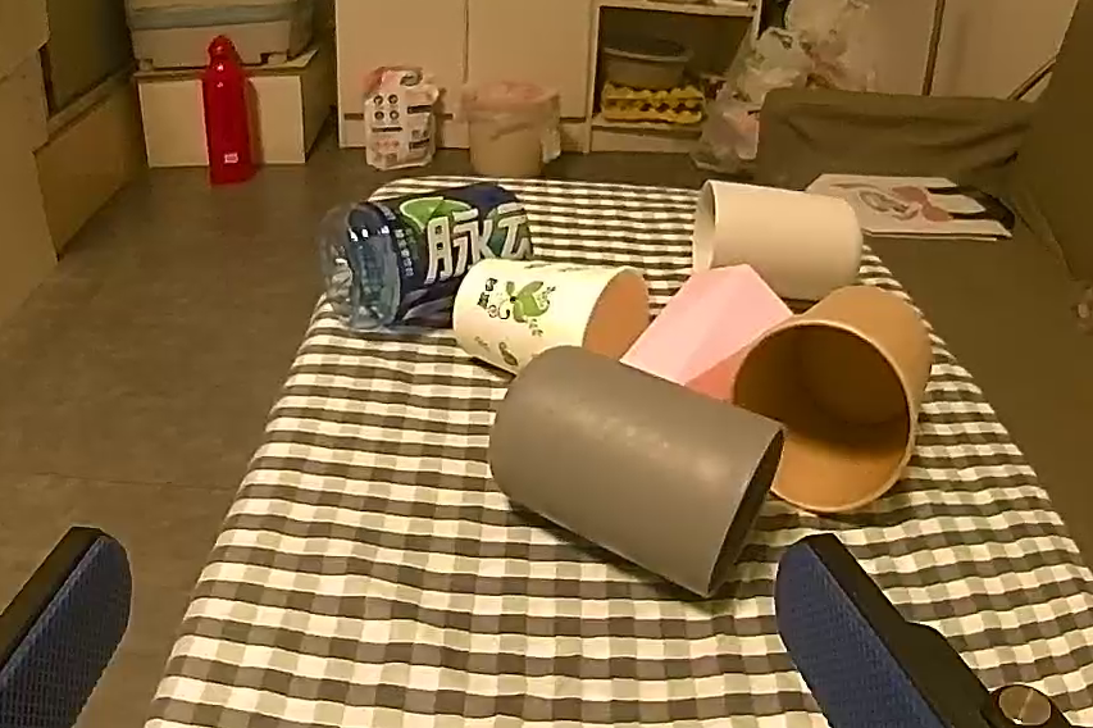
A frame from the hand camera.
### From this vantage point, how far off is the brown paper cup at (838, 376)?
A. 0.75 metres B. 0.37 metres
B. 0.37 metres

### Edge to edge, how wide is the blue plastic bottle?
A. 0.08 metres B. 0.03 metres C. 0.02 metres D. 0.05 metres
A. 0.08 metres

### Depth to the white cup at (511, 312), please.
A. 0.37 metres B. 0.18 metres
A. 0.37 metres

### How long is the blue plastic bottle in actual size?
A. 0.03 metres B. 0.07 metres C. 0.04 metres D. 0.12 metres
D. 0.12 metres

